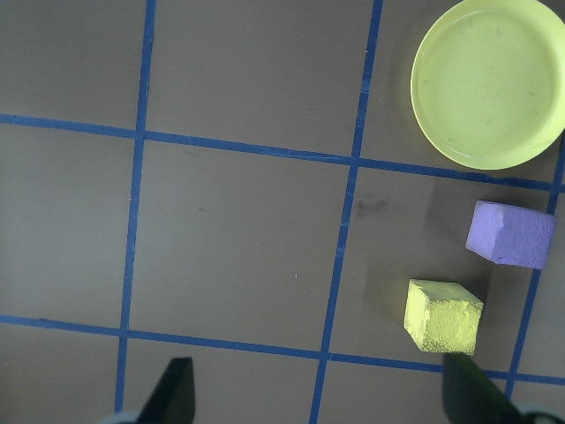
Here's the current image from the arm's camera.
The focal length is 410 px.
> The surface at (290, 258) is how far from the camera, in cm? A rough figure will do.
48 centimetres
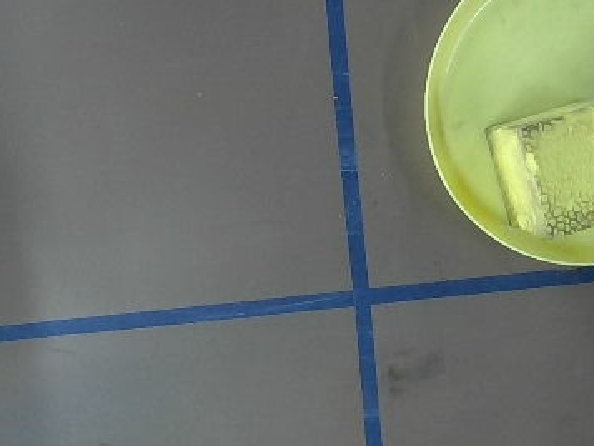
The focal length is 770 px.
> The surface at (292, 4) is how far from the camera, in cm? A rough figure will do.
45 centimetres
